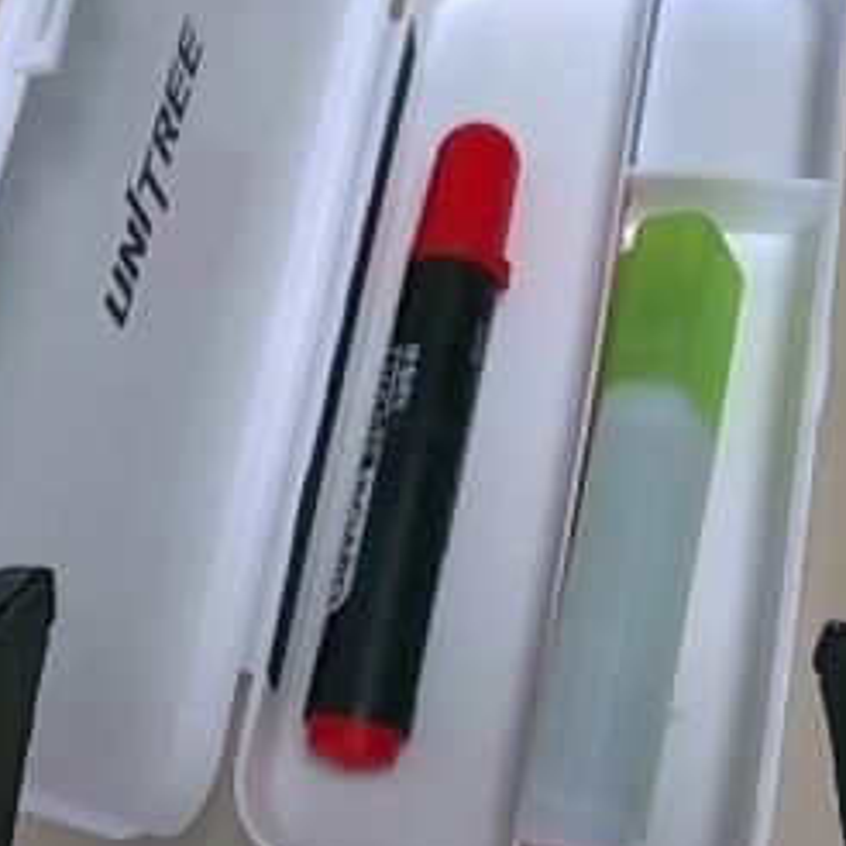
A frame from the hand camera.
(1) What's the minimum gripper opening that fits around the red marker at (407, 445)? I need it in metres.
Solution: 0.017
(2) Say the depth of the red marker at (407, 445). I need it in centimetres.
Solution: 23.6
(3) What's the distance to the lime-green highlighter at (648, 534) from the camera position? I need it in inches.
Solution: 8.7
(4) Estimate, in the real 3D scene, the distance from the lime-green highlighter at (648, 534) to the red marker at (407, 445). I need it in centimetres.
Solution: 4.4
